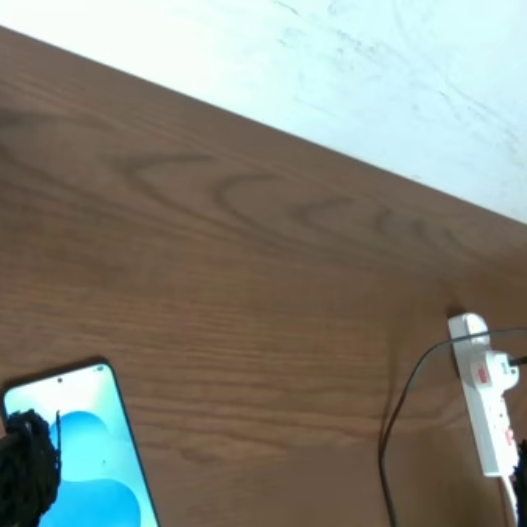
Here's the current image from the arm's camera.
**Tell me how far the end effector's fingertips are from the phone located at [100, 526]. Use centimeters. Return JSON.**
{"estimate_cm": 29.2}

